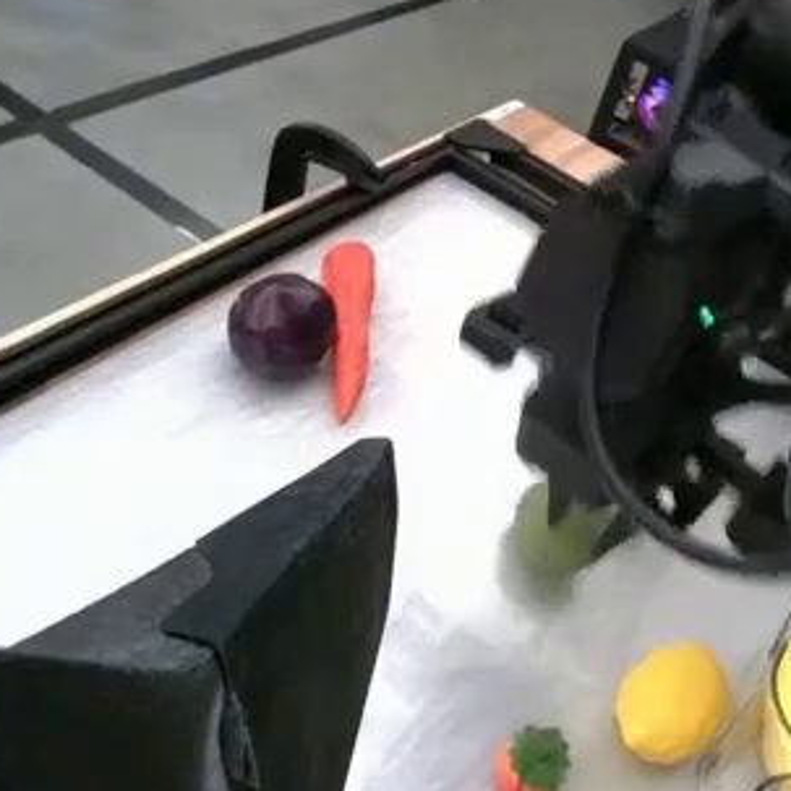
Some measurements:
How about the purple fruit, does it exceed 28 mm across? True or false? True.
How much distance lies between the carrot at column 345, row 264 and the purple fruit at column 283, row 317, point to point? The distance is about 94 mm.
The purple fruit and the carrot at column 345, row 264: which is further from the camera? My answer is the carrot.
